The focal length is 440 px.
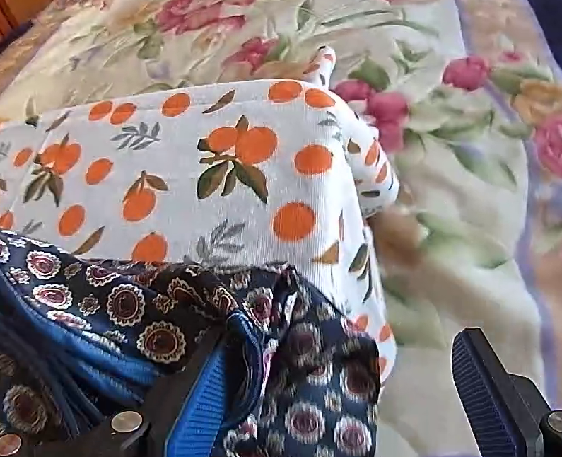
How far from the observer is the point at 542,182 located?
42.3cm

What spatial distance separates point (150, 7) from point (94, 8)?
212 mm

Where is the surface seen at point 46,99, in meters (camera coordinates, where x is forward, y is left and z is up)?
(0.850, 0.534, 0.281)

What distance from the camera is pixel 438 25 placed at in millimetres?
641

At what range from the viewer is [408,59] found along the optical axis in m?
0.595

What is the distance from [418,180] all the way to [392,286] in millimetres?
130

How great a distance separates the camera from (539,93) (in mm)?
497

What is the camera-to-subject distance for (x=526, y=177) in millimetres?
431

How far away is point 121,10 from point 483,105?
1002 millimetres

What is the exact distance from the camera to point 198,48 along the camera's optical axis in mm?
842

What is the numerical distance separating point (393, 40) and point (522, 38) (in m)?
0.217

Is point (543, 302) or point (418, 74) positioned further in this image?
point (418, 74)

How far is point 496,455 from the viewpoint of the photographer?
75 millimetres

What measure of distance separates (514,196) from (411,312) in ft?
0.580

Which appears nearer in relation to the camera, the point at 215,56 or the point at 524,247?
the point at 524,247

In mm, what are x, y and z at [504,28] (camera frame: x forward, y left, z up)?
(609, -365, 340)

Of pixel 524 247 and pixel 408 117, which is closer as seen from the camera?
pixel 524 247

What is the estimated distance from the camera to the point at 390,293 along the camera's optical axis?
0.400 meters

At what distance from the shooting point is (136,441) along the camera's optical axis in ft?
0.245

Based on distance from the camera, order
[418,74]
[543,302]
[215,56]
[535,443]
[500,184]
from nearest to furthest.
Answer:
[535,443]
[543,302]
[500,184]
[418,74]
[215,56]

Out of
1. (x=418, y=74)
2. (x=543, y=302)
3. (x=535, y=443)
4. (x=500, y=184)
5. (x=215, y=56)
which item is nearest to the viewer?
(x=535, y=443)

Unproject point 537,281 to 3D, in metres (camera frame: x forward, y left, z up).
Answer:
(0.364, -0.243, -0.052)

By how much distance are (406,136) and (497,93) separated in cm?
15.7
